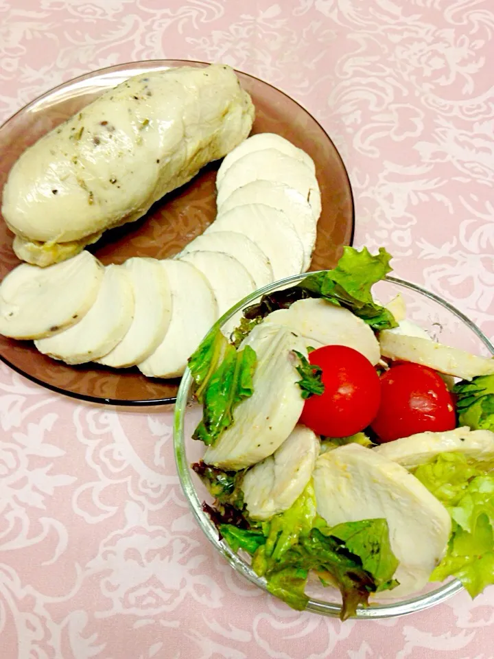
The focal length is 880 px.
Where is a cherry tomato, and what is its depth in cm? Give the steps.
Location: (342, 392)
Endpoints: (335, 436), (350, 348)
Apparent size = √((350 - 335)² + (436 - 348)²) = 89 px
Actual size ≈ 3.6 cm
Depth = focal length × actual size / apparent size = 880 × 3.6 / 89 = 35.6 cm
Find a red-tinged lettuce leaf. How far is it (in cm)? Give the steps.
Location: (226, 392)
Endpoints: (203, 441), (248, 345)
Apparent size = √((248 - 203)² + (441 - 345)²) = 106 px
Actual size ≈ 4.4 cm
Depth = focal length × actual size / apparent size = 880 × 4.4 / 106 = 36.5 cm
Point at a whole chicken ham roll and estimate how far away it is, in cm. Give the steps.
Location: (121, 157)
Endpoints: (12, 229), (239, 83)
Apparent size = √((239 - 12)² + (229 - 83)²) = 270 px
Actual size ≈ 14.7 cm
Depth = focal length × actual size / apparent size = 880 × 14.7 / 270 = 47.9 cm
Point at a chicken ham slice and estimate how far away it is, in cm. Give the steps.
Location: (390, 500)
Endpoints: (326, 452), (438, 562)
Apparent size = √((438 - 326)² + (562 - 452)²) = 157 px
Actual size ≈ 6.0 cm
Depth = focal length × actual size / apparent size = 880 × 6.0 / 157 = 33.6 cm
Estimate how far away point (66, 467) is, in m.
0.442
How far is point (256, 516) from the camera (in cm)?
35.3
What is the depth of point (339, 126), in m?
0.571
